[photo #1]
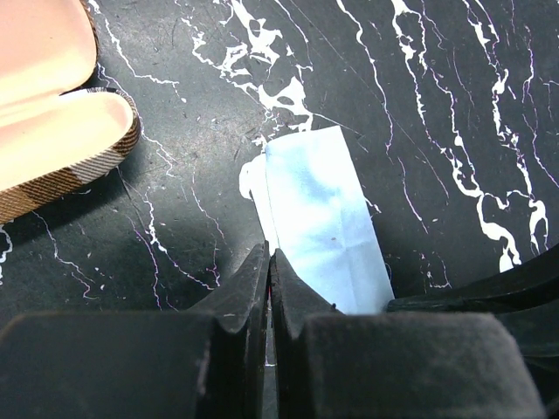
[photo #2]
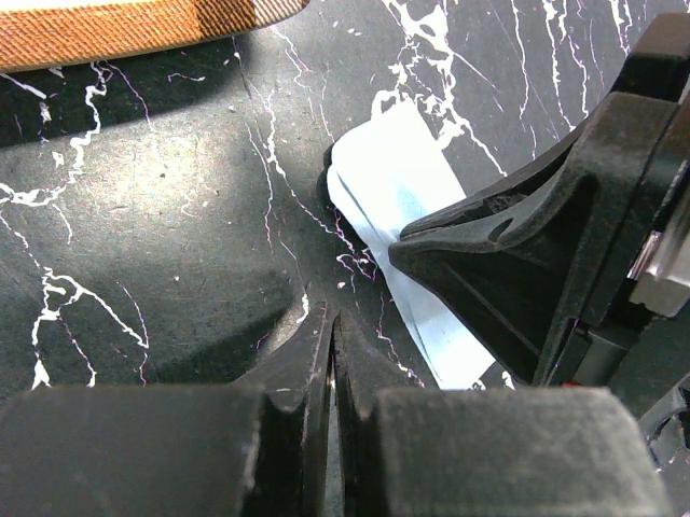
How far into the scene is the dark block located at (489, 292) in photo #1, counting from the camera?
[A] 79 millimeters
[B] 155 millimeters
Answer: B
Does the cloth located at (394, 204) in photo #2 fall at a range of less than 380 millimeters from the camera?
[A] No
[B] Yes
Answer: B
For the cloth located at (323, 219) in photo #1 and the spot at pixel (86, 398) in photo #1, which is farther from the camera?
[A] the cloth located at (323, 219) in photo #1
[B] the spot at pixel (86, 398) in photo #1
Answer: A
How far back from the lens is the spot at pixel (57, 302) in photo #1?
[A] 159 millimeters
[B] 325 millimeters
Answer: A
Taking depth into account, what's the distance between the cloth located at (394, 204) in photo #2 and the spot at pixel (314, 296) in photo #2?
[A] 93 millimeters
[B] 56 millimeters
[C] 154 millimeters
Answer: B
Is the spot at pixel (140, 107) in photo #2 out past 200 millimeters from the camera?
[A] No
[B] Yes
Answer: A
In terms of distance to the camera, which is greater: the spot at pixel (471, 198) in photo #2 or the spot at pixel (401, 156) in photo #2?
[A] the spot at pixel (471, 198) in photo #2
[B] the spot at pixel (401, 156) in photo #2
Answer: B
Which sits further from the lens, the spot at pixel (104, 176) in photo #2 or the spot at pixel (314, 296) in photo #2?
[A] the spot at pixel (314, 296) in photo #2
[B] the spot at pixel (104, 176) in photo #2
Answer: A
